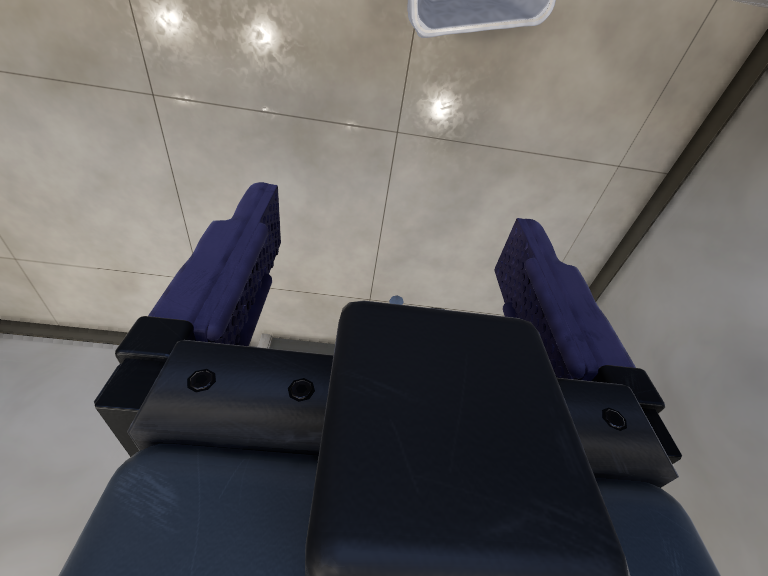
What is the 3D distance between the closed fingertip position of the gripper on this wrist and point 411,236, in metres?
1.410

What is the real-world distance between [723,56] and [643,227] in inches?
22.01

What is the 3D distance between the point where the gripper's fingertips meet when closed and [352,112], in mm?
1210

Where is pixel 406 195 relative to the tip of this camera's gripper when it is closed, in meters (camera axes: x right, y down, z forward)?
(0.081, -0.330, 1.268)

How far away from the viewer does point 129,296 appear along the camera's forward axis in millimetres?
1811

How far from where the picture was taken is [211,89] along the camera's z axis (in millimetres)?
1188

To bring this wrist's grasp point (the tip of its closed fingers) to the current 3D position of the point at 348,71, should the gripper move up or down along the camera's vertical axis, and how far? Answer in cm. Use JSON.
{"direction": "up", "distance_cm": 64.3}

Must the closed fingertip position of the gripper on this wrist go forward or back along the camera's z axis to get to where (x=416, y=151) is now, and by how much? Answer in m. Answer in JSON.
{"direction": "forward", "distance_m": 1.153}

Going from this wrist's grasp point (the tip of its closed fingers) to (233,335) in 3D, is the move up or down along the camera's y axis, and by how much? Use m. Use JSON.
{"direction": "down", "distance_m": 0.038}

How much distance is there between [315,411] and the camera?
0.215 ft

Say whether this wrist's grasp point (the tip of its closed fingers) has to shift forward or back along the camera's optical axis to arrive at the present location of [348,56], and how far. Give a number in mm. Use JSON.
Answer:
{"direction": "forward", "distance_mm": 964}

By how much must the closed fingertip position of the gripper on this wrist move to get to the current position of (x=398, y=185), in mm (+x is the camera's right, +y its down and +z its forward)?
(50, -360, 1241)

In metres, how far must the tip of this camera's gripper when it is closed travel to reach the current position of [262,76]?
1.248

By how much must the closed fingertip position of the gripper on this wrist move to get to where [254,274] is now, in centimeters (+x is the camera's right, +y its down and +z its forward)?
(-4.8, 2.0, -3.2)

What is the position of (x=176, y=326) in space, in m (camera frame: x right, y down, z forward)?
(-0.047, 0.009, 0.085)

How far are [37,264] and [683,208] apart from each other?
2.631m

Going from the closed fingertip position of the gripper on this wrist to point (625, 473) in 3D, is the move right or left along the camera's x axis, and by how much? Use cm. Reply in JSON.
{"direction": "right", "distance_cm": 3.8}

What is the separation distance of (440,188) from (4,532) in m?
1.991

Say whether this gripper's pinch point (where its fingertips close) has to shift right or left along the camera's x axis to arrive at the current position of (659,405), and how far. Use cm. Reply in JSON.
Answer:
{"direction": "right", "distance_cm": 6.1}

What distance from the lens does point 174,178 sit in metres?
1.394
